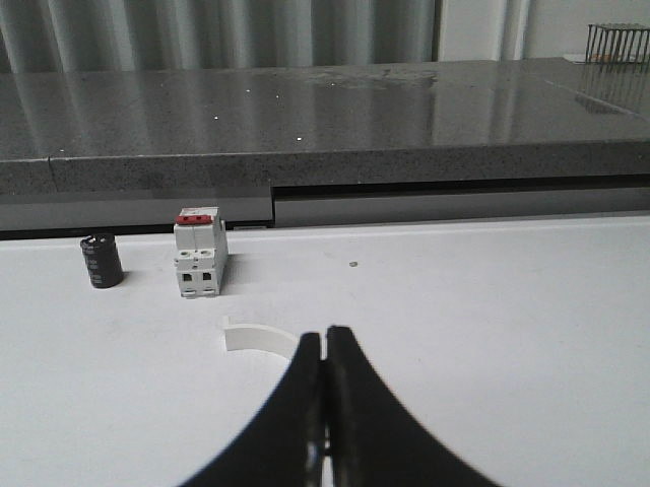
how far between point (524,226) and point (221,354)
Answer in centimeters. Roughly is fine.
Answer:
38 centimetres
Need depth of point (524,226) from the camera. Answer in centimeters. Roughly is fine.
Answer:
58 centimetres
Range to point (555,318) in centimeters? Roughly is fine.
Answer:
43 centimetres
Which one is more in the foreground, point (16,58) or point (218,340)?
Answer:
point (218,340)
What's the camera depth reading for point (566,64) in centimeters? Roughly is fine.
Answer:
101 centimetres
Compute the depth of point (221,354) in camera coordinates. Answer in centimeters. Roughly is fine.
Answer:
40 centimetres
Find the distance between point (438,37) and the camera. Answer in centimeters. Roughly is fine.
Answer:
107 centimetres
